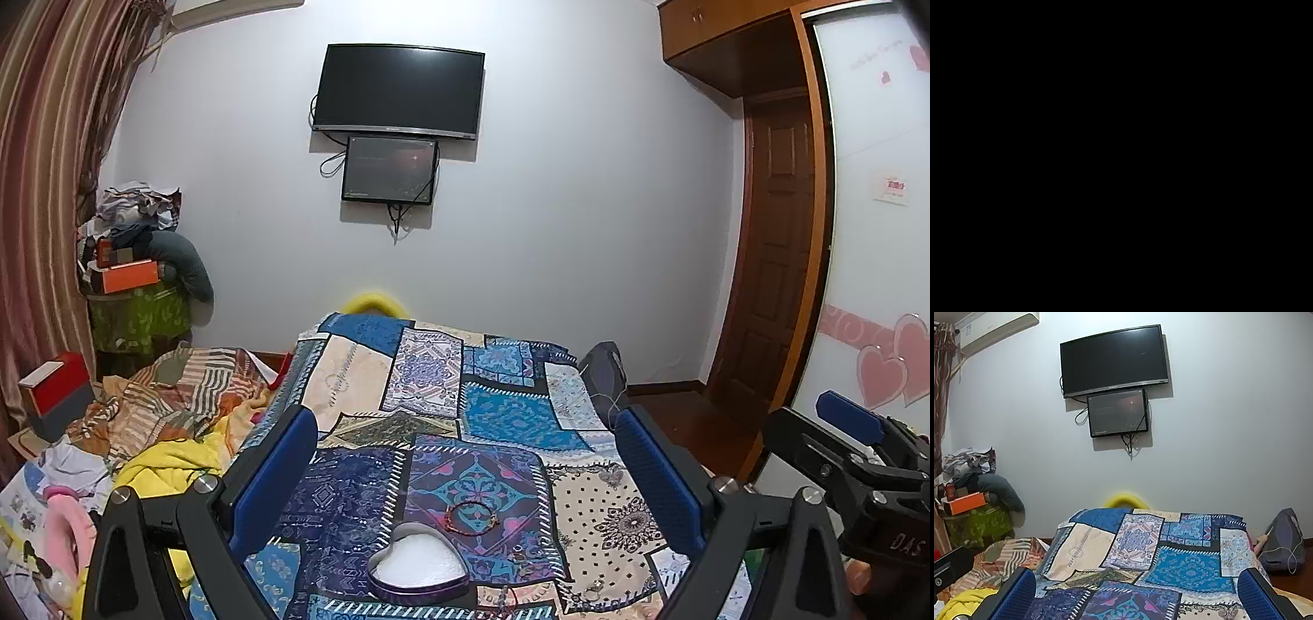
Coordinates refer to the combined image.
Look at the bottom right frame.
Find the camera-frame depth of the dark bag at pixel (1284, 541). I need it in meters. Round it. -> 1.25 meters.
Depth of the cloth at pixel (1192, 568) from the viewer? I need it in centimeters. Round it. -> 69 centimeters.
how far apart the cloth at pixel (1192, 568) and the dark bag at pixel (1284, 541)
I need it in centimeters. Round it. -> 101 centimeters.
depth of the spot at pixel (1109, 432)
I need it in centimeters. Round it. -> 160 centimeters.
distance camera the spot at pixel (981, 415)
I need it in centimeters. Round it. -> 188 centimeters.
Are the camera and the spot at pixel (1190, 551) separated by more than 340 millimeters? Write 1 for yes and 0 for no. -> 1
